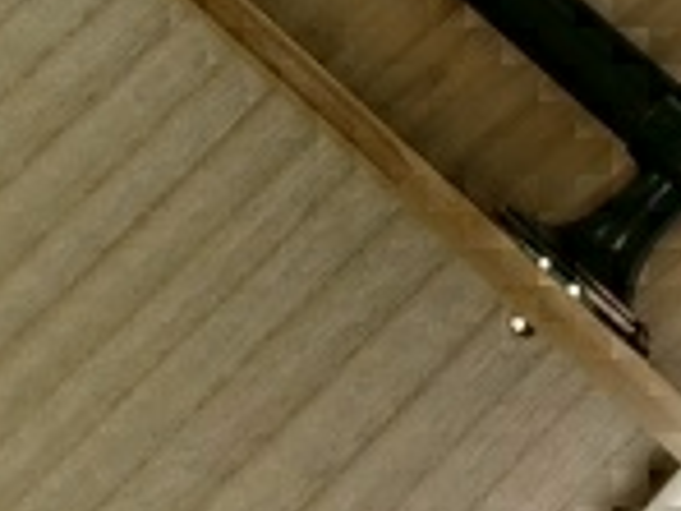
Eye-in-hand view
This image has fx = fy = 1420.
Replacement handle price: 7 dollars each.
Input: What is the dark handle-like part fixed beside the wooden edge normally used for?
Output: Gripping and pulling
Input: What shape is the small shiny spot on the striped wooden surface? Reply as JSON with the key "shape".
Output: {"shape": "round"}
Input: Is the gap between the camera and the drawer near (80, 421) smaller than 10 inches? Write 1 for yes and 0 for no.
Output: 0
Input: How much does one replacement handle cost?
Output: 7 dollars
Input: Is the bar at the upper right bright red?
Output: No, it's black.
